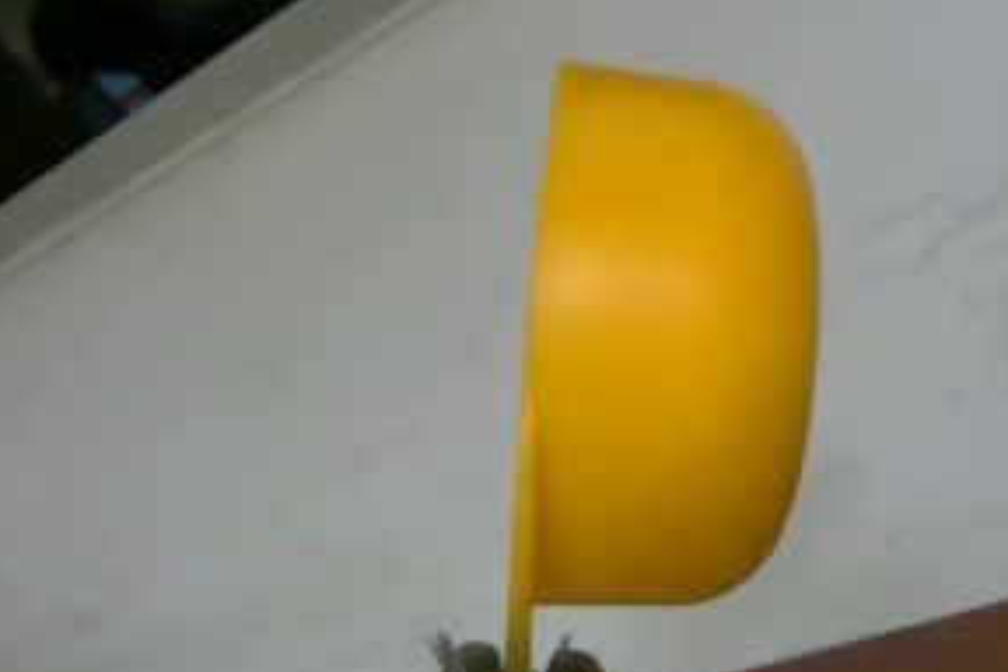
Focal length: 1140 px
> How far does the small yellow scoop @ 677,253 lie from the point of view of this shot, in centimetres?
10 centimetres from the camera.
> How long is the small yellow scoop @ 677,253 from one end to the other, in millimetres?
Looks like 50 millimetres.
